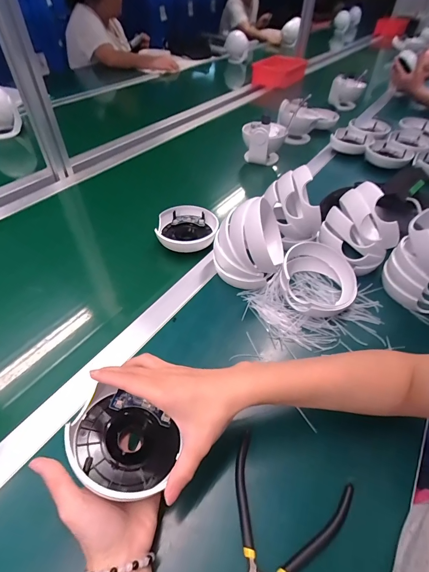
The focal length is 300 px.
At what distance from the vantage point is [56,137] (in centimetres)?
68.8

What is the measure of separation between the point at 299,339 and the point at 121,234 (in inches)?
29.35

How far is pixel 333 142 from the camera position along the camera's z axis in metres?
0.881

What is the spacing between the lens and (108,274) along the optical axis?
100.8 cm

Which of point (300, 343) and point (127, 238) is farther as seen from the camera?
point (127, 238)

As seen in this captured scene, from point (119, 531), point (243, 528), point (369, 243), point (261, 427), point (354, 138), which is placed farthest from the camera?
point (354, 138)

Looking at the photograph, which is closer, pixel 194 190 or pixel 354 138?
pixel 354 138

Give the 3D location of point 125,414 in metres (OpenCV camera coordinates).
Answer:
(-0.093, 0.135, 0.320)

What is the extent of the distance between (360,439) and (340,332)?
0.155m

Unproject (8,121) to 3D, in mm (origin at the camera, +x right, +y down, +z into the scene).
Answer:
(-596, -477, 880)

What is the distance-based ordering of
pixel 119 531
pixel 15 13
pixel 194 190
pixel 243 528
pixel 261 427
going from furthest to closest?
pixel 194 190
pixel 15 13
pixel 261 427
pixel 243 528
pixel 119 531

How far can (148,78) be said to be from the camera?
144.4 centimetres

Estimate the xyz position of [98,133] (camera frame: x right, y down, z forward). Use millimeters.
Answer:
(-681, -895, 1785)

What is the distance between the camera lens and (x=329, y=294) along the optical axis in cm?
50.0

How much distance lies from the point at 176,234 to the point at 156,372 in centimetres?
35.2

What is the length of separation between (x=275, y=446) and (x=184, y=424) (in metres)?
0.144

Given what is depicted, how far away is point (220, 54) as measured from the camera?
5.606 ft

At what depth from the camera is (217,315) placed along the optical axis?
467 mm

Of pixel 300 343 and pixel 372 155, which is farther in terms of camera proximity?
pixel 372 155

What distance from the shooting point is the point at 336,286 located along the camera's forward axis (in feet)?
1.701

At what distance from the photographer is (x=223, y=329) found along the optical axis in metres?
0.453

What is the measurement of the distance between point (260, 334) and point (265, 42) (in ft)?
7.517

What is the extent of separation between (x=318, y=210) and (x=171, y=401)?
384 mm
